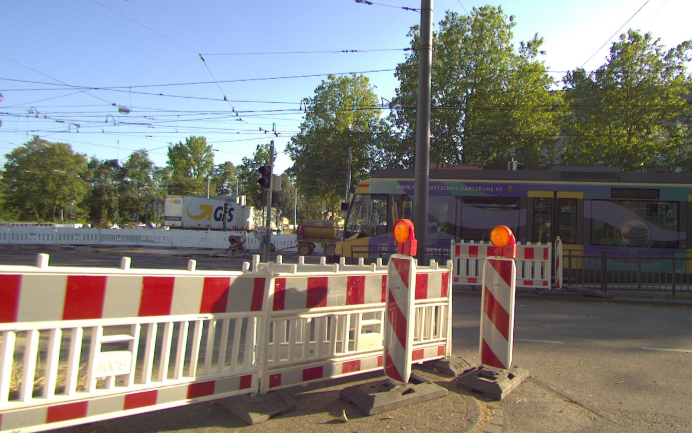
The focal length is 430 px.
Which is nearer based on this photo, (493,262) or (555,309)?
(493,262)

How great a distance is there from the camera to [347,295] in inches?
150

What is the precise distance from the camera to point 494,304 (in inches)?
161

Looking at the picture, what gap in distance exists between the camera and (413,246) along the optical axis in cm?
1031

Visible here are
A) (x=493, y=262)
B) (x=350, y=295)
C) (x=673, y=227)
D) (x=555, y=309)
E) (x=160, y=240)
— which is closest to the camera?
(x=350, y=295)

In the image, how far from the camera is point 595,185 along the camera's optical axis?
1204 centimetres

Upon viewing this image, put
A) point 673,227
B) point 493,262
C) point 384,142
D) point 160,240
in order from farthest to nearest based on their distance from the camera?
point 384,142, point 160,240, point 673,227, point 493,262

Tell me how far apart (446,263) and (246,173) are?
97.7ft

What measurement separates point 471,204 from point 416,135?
3.18 metres

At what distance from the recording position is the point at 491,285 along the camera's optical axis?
413cm

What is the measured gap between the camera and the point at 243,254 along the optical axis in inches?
846

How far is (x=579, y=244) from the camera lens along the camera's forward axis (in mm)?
12013

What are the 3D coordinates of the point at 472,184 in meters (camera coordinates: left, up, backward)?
(-3.70, 0.91, -12.46)

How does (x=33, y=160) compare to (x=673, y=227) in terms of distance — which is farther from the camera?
(x=33, y=160)

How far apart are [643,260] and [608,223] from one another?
50.6 inches

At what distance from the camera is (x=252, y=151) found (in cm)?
3743

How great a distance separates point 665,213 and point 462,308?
23.6ft

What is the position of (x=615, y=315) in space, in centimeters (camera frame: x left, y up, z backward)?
(-484, -170, -752)

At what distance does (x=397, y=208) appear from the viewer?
12.7 meters

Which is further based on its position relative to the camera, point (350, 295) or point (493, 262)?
point (493, 262)

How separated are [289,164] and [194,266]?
3558 centimetres

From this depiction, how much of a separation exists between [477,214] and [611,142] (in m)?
21.0

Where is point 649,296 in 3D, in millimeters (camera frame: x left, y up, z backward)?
(-6573, -1656, -9069)
